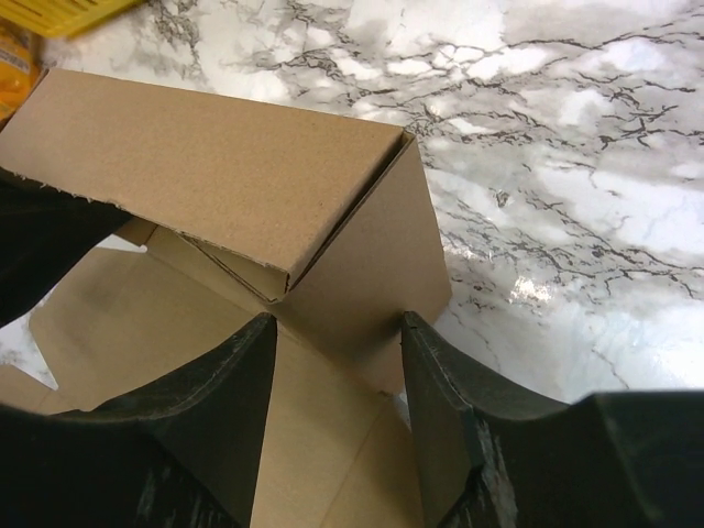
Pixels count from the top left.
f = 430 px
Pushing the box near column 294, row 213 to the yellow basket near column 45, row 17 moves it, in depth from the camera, farther
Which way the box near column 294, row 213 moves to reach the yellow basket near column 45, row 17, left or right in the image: left.
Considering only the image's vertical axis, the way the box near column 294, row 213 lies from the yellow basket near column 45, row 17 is down.
